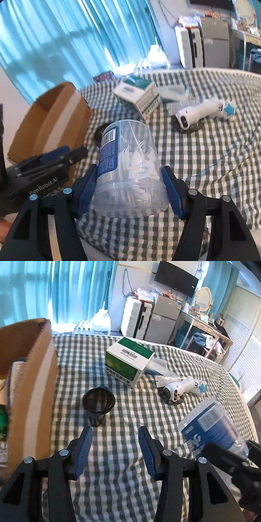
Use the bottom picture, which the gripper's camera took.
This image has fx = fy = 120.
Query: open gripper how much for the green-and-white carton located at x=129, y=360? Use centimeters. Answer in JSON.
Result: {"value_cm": 9.2}
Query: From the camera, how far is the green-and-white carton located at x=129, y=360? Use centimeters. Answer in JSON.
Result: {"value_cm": 24.9}
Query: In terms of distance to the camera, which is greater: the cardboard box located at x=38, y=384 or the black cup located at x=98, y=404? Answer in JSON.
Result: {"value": "black cup"}
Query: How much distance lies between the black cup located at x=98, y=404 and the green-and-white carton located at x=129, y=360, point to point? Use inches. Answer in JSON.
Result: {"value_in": 4.5}
